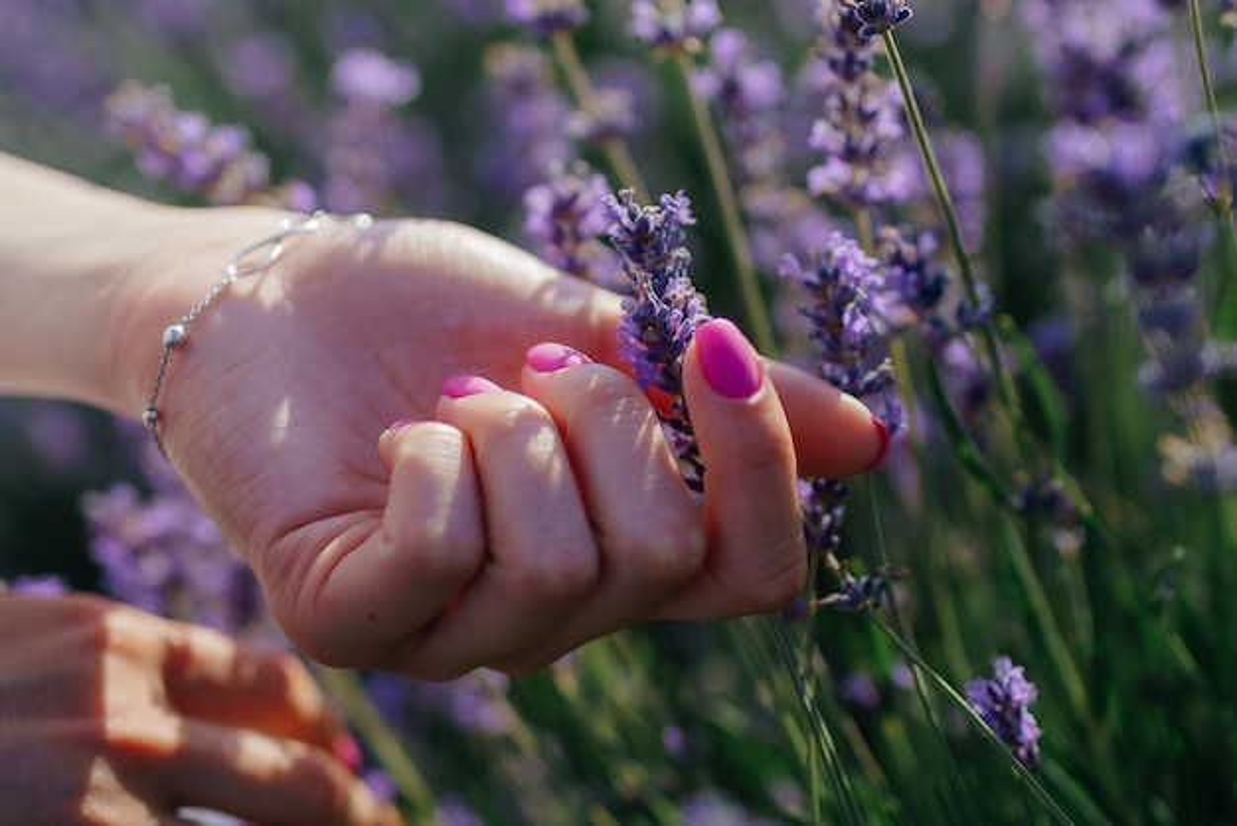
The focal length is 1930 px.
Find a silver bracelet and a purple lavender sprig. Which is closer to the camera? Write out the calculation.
Silver bracelet: pixel (226, 281), depth ≈ 33.9 cm
Purple lavender sprig: pixel (660, 305), depth ≈ 27.4 cm
Compare the depths: 27.4 < 33.9
Closer: purple lavender sprig
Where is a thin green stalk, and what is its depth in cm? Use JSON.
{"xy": [945, 210], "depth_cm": 29.7}
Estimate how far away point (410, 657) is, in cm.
28.8
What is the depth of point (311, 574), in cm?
28.3
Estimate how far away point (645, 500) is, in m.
0.27
